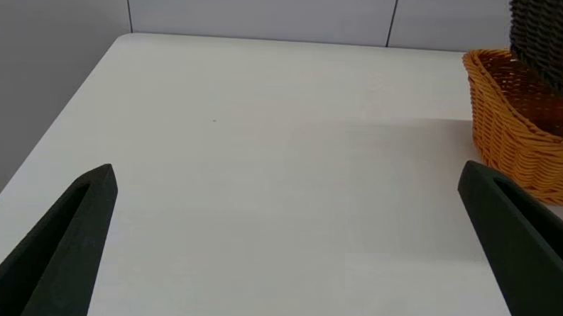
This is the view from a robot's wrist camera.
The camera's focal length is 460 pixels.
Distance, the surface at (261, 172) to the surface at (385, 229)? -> It's about 13.4 cm.
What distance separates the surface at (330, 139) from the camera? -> It's 52.2 cm away.
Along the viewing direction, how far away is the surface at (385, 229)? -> About 41.6 cm.
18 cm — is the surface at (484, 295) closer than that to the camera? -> no
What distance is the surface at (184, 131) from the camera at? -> The depth is 50.7 cm.
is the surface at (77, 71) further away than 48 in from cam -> no
